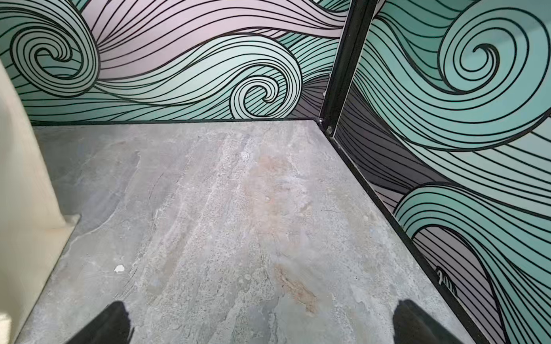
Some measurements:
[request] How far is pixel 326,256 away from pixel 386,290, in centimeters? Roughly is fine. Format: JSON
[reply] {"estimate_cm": 7}
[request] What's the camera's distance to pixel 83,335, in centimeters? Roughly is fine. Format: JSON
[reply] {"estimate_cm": 7}
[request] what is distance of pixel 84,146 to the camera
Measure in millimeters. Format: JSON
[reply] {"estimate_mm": 359}
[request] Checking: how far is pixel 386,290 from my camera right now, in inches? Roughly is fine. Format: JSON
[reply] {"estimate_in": 11}
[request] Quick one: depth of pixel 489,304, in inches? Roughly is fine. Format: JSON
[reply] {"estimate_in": 13}
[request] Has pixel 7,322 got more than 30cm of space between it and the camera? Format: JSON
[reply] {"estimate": false}
